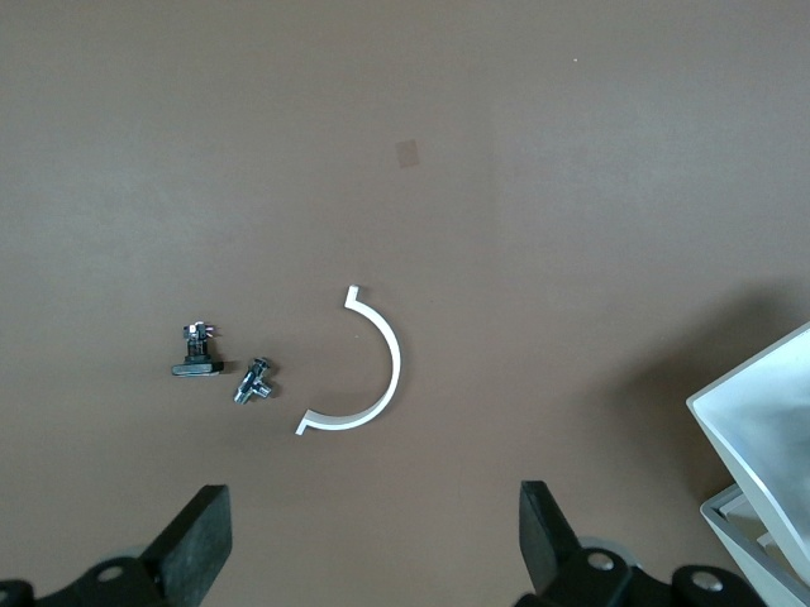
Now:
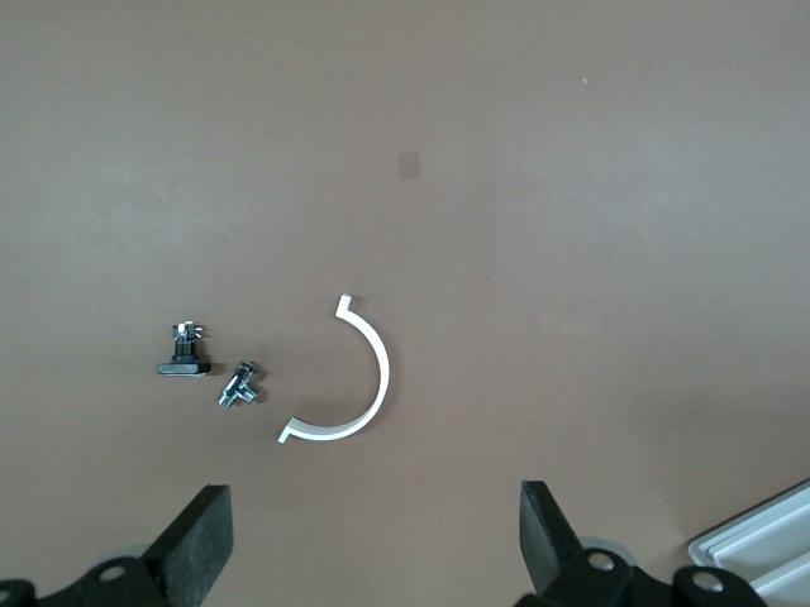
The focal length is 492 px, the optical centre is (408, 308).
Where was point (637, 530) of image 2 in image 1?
[649, 496]
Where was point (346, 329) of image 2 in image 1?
[355, 319]
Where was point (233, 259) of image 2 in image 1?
[239, 258]
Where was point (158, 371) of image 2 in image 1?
[173, 372]
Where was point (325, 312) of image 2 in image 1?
[334, 304]
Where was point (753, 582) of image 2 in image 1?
[763, 536]
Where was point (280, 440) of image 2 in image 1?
[297, 432]
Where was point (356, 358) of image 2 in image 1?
[367, 347]
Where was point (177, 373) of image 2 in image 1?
[192, 373]
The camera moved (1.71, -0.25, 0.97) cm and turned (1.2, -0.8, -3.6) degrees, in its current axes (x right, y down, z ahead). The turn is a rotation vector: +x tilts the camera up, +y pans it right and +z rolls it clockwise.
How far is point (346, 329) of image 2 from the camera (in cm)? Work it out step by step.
Same point in image 1: (355, 319)
Lens distortion: small
Corrected for the turn = (355, 319) rotated by (-1.2, 0.8, 3.6) degrees = (361, 326)
Disparity in x = 361 - 346 = 15 px
Pixels from centre = 361 - 408 = -47 px
Depth = (focal length · move right - pixels from centre · move ahead) / disparity = (492 · 1.71 - (-47) · 0.97) / 15 = (841.32 - (-45.59)) / 15 = 886.91 / 15 = 59.1 cm
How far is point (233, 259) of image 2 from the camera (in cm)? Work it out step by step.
Same point in image 1: (239, 258)
Lens distortion: small
Corrected for the turn = (239, 258) rotated by (-1.2, 0.8, 3.6) degrees = (250, 258)
Disparity in x = 250 - 233 = 17 px
Pixels from centre = 250 - 408 = -158 px
Depth = (focal length · move right - pixels from centre · move ahead) / disparity = (492 · 1.71 - (-158) · 0.97) / 17 = (841.32 - (-153.26)) / 17 = 994.58 / 17 = 58.5 cm
